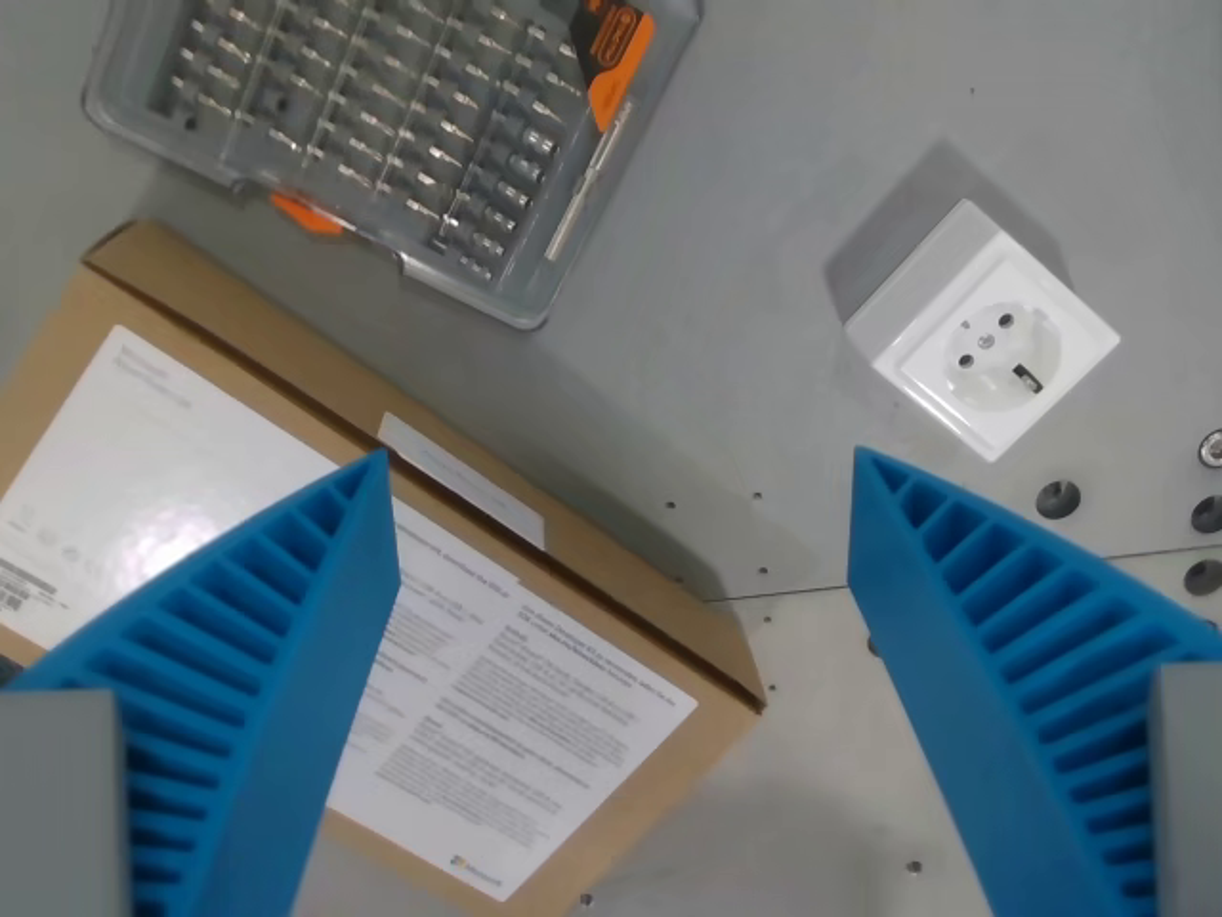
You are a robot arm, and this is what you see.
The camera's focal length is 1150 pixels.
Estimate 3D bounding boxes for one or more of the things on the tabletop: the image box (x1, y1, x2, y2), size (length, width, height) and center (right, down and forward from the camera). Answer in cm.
white power socket: [846, 201, 1119, 460], [6.6, 6.1, 5.0], [13.2, -4.7, 42.0] cm

